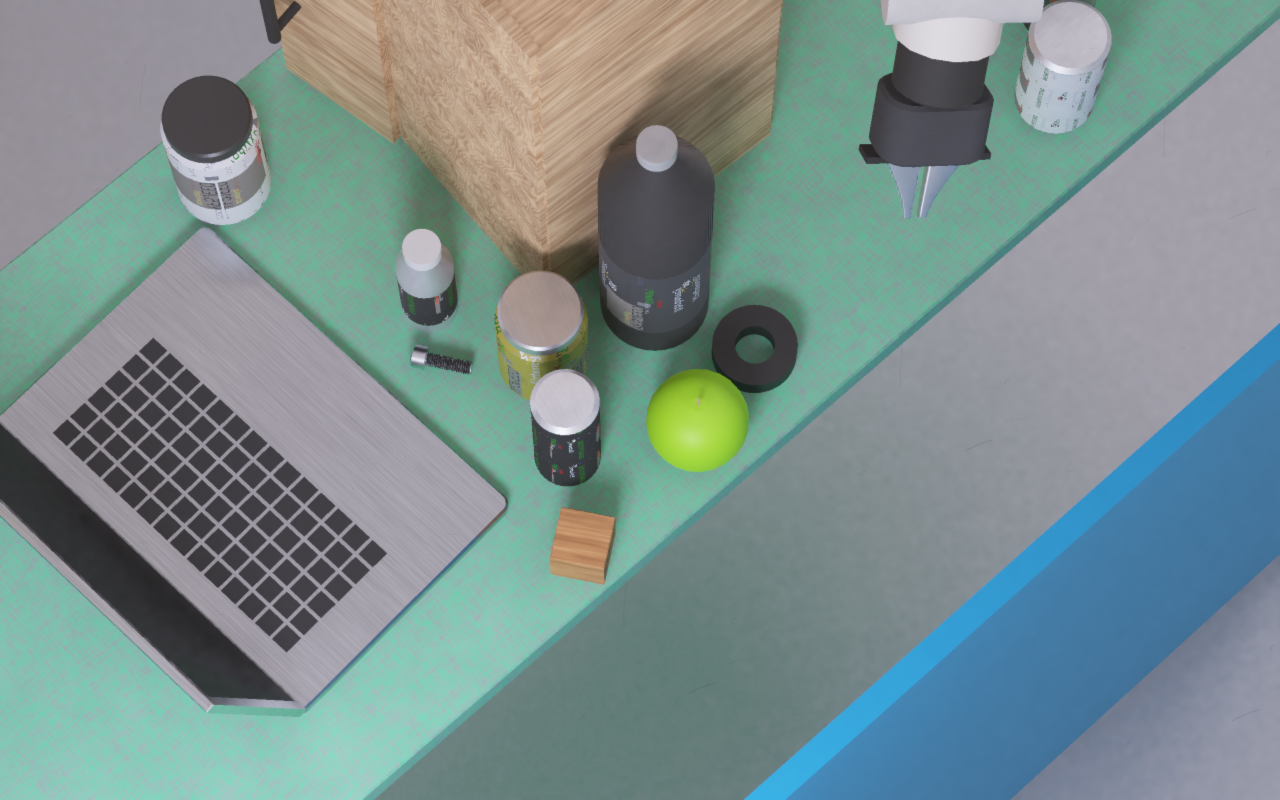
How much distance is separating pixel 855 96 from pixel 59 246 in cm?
66.3

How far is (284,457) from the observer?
2854mm

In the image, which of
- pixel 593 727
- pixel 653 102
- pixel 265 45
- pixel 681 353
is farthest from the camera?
pixel 265 45

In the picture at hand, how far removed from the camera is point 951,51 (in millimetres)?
2648

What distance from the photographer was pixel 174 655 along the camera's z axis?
261.7cm

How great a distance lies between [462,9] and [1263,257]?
1.547 m

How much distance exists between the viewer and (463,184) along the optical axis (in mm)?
2884

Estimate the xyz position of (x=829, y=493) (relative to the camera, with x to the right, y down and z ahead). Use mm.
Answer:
(198, 98, 3774)

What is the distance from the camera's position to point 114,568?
2.714m

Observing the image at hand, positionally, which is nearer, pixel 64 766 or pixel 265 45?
pixel 64 766

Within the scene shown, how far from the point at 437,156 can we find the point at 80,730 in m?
0.536

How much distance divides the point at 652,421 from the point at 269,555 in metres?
0.318

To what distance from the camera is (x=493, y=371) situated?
2891 mm

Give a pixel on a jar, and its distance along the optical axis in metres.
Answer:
(215, 150), 2.807 metres

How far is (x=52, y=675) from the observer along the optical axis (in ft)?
9.205

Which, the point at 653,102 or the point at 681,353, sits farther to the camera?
the point at 681,353

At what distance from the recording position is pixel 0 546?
2841mm

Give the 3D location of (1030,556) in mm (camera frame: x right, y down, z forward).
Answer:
(289, 116, 2671)
